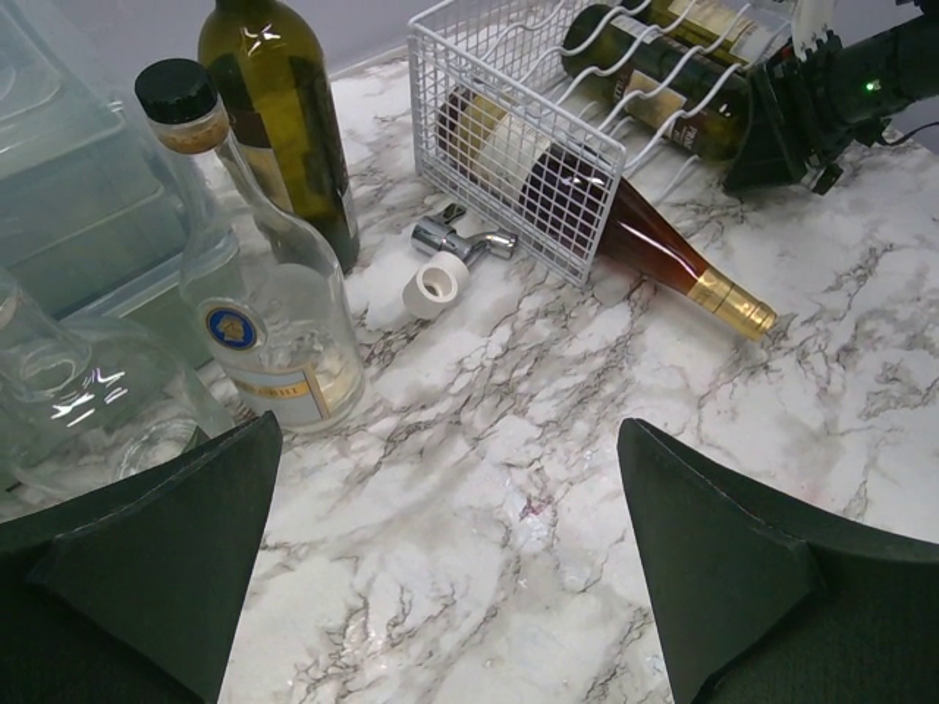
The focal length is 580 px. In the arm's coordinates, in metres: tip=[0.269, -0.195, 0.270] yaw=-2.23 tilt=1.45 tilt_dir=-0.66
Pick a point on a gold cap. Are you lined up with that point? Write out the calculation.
Gold cap: pixel (715, 292)
Where the gripper would land if lowered straight down: (453, 606)
Offset right in the image ≈ 0.198 m
Offset up in the image ≈ 0.215 m
Image right, in the arm's axes = (cos(yaw), sin(yaw)) = (cos(-2.23), sin(-2.23)) = (-0.612, -0.790)
Image up, in the arm's axes = (-sin(yaw), cos(yaw)) = (0.790, -0.612)
Move = offset right × image right + offset up × image up = 0.198 × (-0.612, -0.790) + 0.215 × (0.790, -0.612) = (0.049, -0.288) m
Goal = tip + move = (0.269, -0.195) + (0.049, -0.288) = (0.318, -0.483) m
Length of the move = √(0.049² + (-0.288)²) = 0.292 m
Lined up (within 0.02 m)? 0.292 ≥ 0.02, so no
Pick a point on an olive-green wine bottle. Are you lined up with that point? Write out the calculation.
Olive-green wine bottle: pixel (258, 50)
Where the gripper would land if lowered straight down: (453, 606)
Offset right in the image ≈ -0.115 m
Offset up in the image ≈ 0.259 m
Image right, in the arm's axes = (cos(yaw), sin(yaw)) = (cos(-2.23), sin(-2.23)) = (-0.612, -0.790)
Image up, in the arm's axes = (-sin(yaw), cos(yaw)) = (0.790, -0.612)
Move = offset right × image right + offset up × image up = -0.115 × (-0.612, -0.790) + 0.259 × (0.790, -0.612) = (0.275, -0.068) m
Goal = tip + move = (0.269, -0.195) + (0.275, -0.068) = (0.544, -0.263) m
Length of the move = √(0.275² + (-0.068)²) = 0.283 m
Lined up (within 0.02 m)? 0.283 ≥ 0.02, so no
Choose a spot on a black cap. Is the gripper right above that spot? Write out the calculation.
Black cap: pixel (173, 88)
Where the gripper would land if lowered straight down: (453, 606)
Offset right in the image ≈ -0.108 m
Offset up in the image ≈ 0.140 m
Image right, in the arm's axes = (cos(yaw), sin(yaw)) = (cos(-2.23), sin(-2.23)) = (-0.612, -0.790)
Image up, in the arm's axes = (-sin(yaw), cos(yaw)) = (0.790, -0.612)
Move = offset right × image right + offset up × image up = -0.108 × (-0.612, -0.790) + 0.140 × (0.790, -0.612) = (0.177, 0.000) m
Goal = tip + move = (0.269, -0.195) + (0.177, 0.000) = (0.446, -0.195) m
Length of the move = √(0.177² + 0.000²) = 0.177 m
Lined up (within 0.02 m)? 0.177 ≥ 0.02, so no
